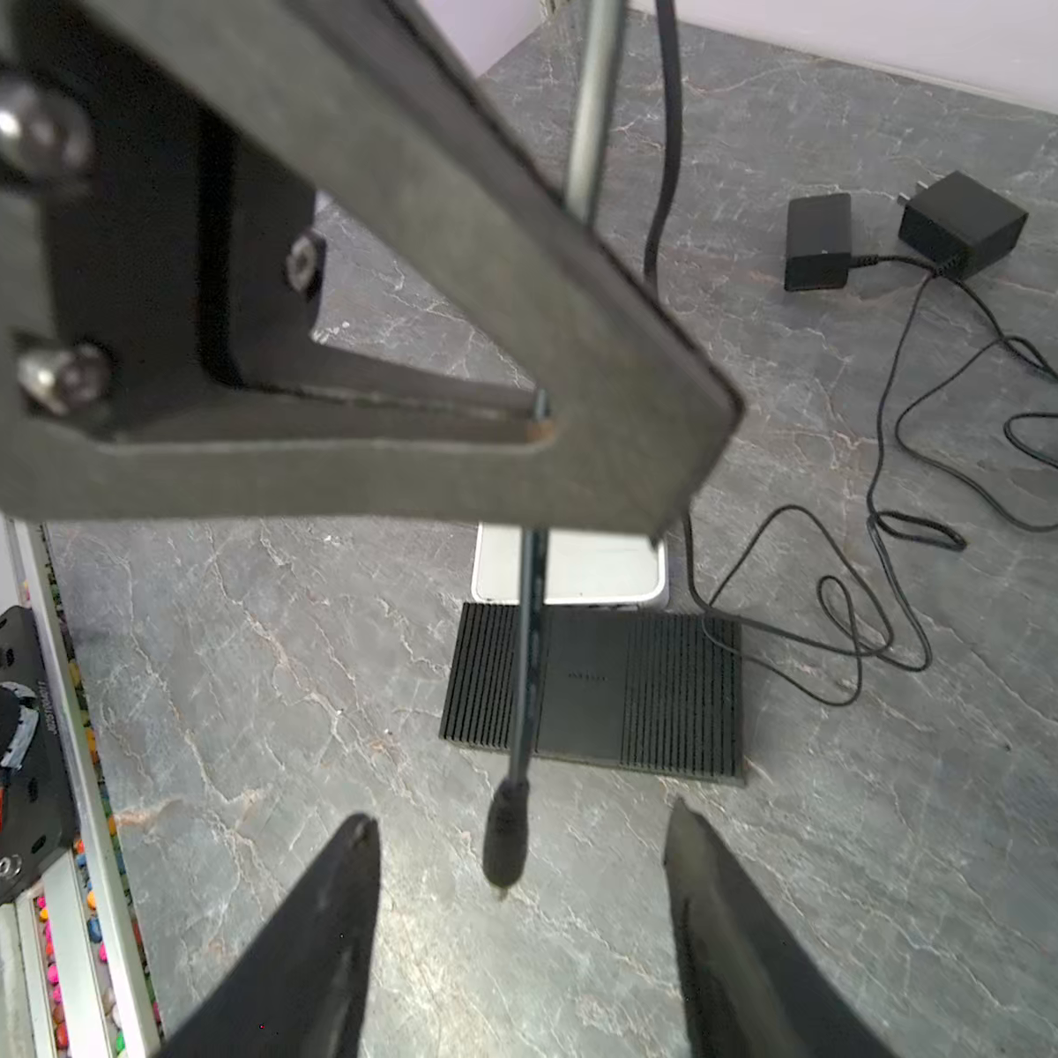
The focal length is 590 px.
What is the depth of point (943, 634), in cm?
26.5
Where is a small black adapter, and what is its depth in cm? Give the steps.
Position in the image: (961, 226)
Edges: (912, 198), (1005, 254)
Size in pixels = sqrt((1005 - 912)**2 + (254 - 198)**2) = 109 px
Real size ~ 5.8 cm
Depth = focal length * real size / size in pixels = 590 * 5.8 / 109 = 31.4 cm
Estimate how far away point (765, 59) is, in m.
0.482
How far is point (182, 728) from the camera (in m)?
0.371
